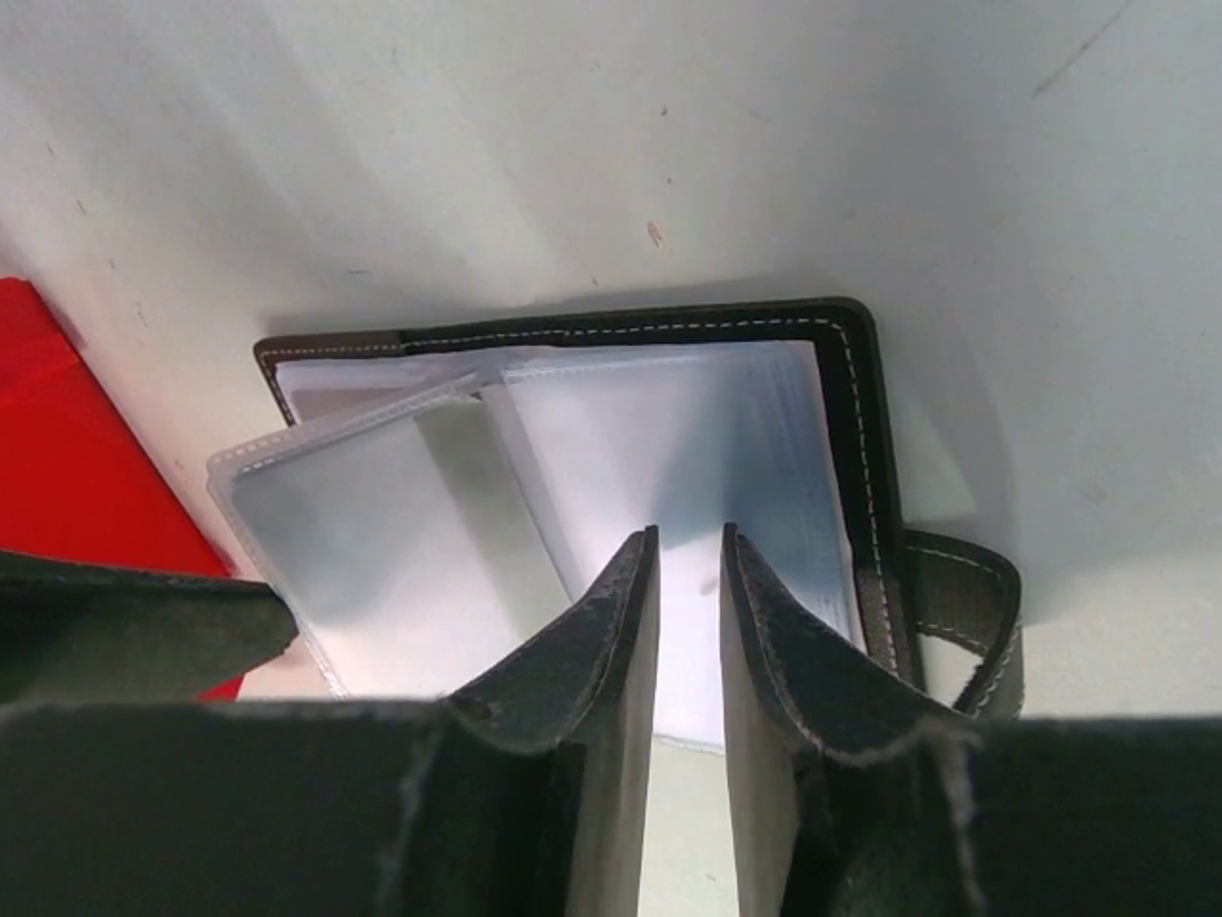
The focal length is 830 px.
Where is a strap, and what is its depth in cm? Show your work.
Pixel: (961, 577)
Endpoints: (915, 625), (1018, 622)
Size in the image = √((1018 − 915)² + (625 − 622)²) = 103 px
Physical size ≈ 1.8 cm
Depth = focal length × physical size ÷ size in the image = 830 × 1.8 ÷ 103 = 14.5 cm
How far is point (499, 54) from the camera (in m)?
0.133
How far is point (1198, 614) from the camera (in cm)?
12.1
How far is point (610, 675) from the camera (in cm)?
8.4
